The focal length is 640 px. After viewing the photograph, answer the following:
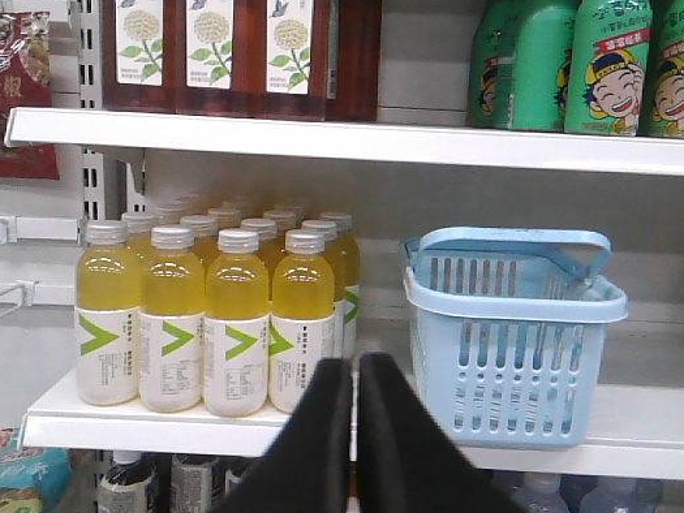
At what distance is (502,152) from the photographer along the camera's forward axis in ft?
1.853

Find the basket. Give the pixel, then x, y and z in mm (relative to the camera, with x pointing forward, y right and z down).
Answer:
[511,376], at (582, 152, 109)

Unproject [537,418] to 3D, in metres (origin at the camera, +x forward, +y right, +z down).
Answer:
(0.594, 0.179, 0.149)

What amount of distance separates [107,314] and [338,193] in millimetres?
404

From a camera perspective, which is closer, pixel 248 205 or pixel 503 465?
pixel 503 465

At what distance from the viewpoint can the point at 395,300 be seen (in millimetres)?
963

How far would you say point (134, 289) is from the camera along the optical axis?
64.1 centimetres

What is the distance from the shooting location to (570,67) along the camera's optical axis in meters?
0.625

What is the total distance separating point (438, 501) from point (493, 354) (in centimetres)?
52.2

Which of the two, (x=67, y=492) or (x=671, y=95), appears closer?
(x=671, y=95)

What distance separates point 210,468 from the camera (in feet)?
2.601

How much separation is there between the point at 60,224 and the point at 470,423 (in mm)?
655

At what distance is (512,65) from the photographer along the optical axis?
659 mm

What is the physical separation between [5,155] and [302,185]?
0.400 metres

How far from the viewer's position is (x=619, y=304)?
55.8 cm

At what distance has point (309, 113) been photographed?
623 millimetres

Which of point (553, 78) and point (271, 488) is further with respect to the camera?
point (553, 78)

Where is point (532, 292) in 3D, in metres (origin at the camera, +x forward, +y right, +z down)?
(0.793, 0.234, 0.044)
